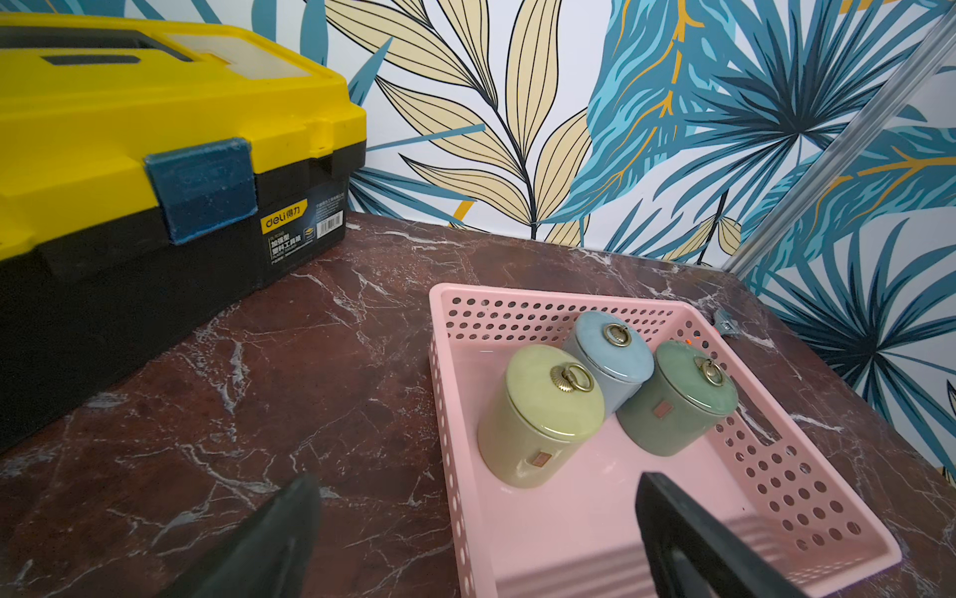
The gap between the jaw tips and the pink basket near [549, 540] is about 219mm.
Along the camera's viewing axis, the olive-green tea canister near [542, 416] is 234mm out.
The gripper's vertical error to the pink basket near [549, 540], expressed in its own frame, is 191mm down.
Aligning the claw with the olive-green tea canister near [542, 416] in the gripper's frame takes 46mm to the right and 87mm down.
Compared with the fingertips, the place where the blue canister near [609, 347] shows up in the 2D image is higher.
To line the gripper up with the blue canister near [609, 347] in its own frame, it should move 118mm to the right and 85mm down.
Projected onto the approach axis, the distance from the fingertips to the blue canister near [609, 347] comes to 186mm.
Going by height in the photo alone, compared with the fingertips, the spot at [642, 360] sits higher.
